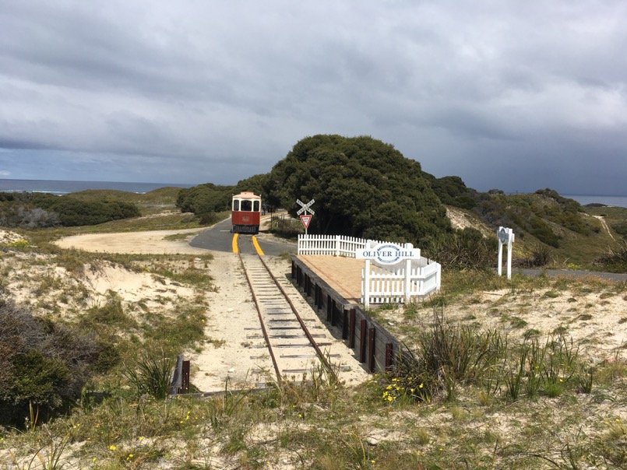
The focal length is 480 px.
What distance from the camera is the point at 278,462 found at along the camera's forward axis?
4.43m

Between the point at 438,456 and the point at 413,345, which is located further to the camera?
the point at 413,345

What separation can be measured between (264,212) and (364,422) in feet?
212

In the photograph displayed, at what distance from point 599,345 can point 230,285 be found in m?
12.7

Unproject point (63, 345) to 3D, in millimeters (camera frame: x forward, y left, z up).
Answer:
(8003, 4138, -1824)

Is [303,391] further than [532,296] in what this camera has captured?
No

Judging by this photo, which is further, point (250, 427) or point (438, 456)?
point (250, 427)

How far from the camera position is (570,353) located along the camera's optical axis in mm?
6993

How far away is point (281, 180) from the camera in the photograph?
37.1 metres

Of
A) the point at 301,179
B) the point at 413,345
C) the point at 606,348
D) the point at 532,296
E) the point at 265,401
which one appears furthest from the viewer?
the point at 301,179

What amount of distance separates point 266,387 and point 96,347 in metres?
3.65

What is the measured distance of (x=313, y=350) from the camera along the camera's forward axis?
10539mm

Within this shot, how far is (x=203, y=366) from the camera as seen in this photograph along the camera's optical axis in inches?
374

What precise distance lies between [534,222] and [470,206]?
728cm

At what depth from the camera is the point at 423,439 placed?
469 centimetres

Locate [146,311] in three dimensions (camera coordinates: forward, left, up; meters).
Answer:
(12.73, 4.41, -2.02)

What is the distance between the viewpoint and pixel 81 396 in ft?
23.8

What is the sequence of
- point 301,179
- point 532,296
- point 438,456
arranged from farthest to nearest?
point 301,179 → point 532,296 → point 438,456

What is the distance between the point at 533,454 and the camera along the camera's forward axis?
420cm

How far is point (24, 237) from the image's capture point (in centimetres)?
2350

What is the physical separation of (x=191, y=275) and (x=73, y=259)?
5.00 metres

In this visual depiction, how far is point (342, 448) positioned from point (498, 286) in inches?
335

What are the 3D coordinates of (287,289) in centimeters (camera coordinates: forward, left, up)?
(1711, 94, -194)
